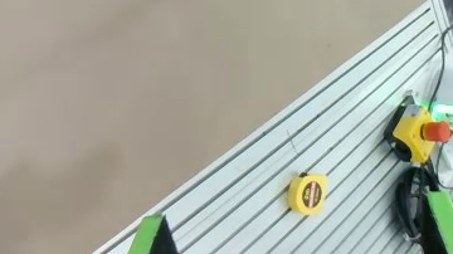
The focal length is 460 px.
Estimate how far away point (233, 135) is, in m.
0.420
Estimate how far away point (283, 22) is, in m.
0.466
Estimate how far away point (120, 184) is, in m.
0.341
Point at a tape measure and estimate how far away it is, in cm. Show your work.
Pixel: (307, 189)
Opposite edges: (305, 214), (308, 175)
Size in pixels = sqrt((308 - 305)^2 + (214 - 175)^2) = 39 px
Actual size ≈ 5.7 cm
Distance from the camera = focal length * actual size / size in pixels = 460 * 5.7 / 39 = 67.2 cm
